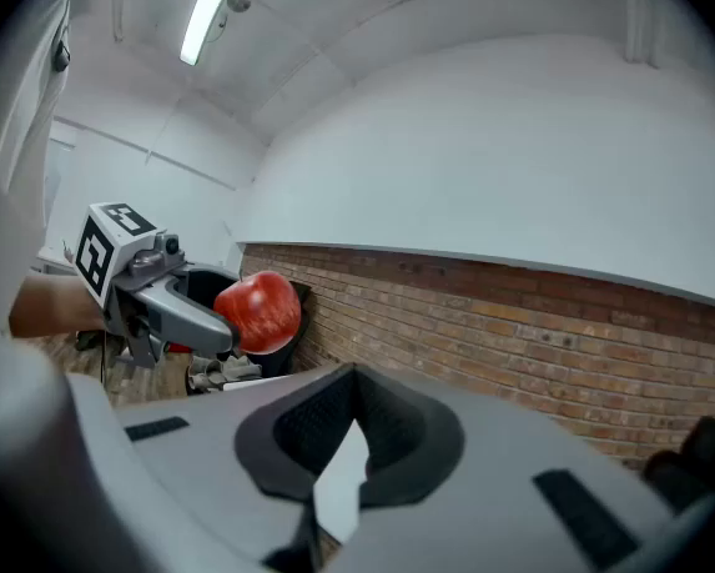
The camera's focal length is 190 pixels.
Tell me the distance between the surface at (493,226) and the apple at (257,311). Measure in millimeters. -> About 709 mm
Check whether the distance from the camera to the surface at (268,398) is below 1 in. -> No
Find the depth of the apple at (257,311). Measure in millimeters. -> About 140 mm
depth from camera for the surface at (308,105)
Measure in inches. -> About 60 in
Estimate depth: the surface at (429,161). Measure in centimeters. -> About 71 cm
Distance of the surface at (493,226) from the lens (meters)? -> About 0.54 m
